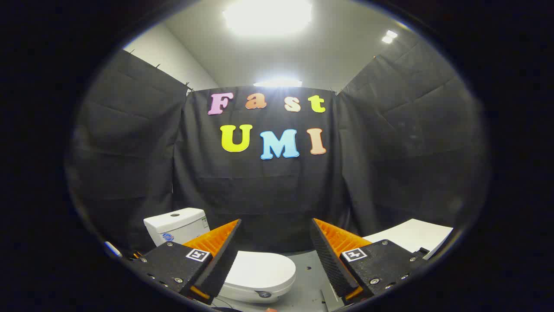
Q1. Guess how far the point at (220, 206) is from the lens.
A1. about 111.9 centimeters

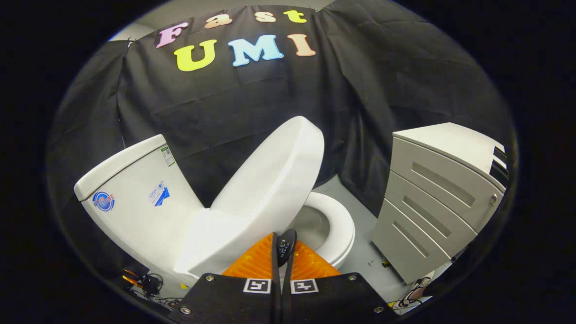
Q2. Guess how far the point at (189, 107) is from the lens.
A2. about 82.8 centimeters

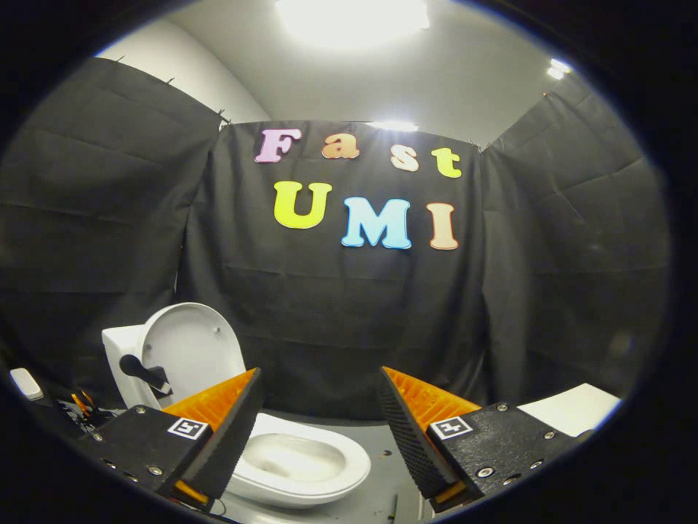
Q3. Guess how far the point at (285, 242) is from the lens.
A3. about 119.6 centimeters

